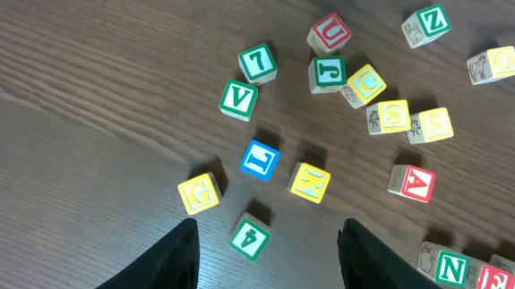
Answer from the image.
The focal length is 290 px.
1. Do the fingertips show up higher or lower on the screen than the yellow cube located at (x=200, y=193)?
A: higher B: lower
B
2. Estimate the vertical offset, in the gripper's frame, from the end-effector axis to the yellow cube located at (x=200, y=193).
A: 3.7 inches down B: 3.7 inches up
A
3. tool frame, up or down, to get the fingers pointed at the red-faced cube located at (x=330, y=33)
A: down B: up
B
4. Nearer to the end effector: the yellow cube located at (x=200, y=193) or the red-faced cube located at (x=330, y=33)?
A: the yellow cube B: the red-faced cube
A
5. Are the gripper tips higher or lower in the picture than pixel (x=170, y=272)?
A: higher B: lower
A
